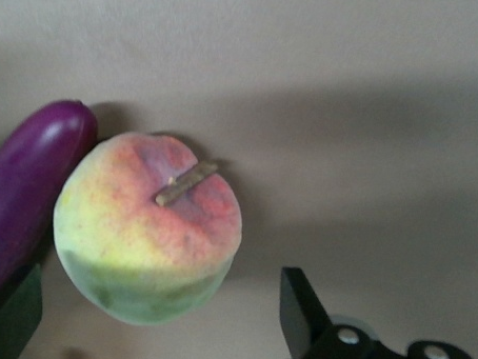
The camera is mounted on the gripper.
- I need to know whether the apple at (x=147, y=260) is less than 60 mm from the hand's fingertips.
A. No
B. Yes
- B. Yes
